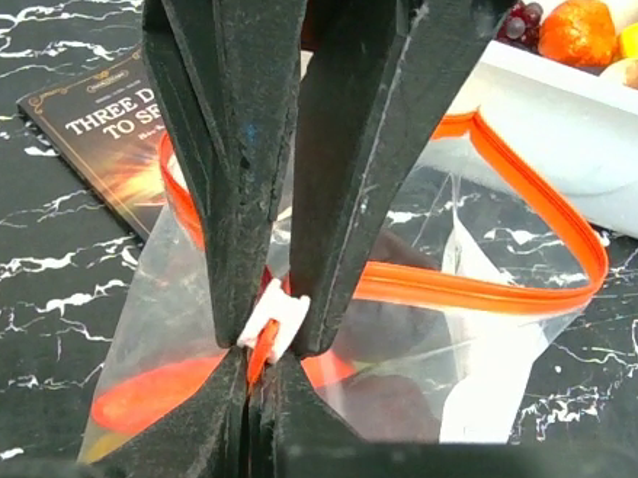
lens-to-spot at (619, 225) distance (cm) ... 55.0
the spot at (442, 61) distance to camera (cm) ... 11.5
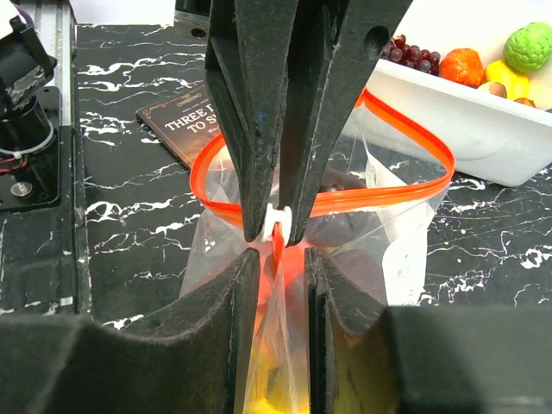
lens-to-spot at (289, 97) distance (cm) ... 14.1
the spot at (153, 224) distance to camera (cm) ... 42.6
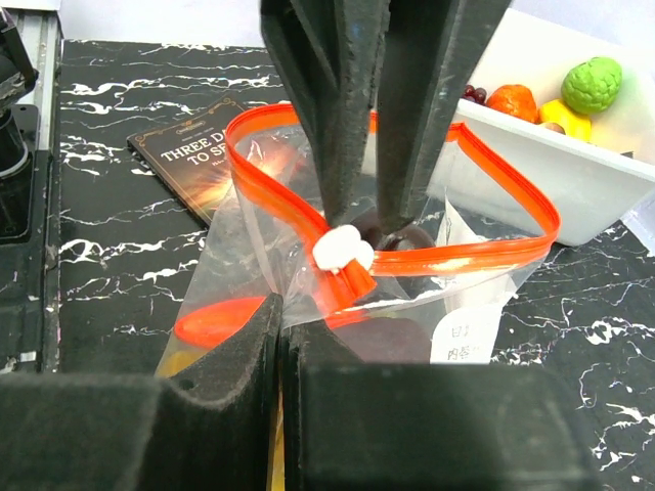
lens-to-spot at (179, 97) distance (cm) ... 56.8
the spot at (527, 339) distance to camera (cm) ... 45.6
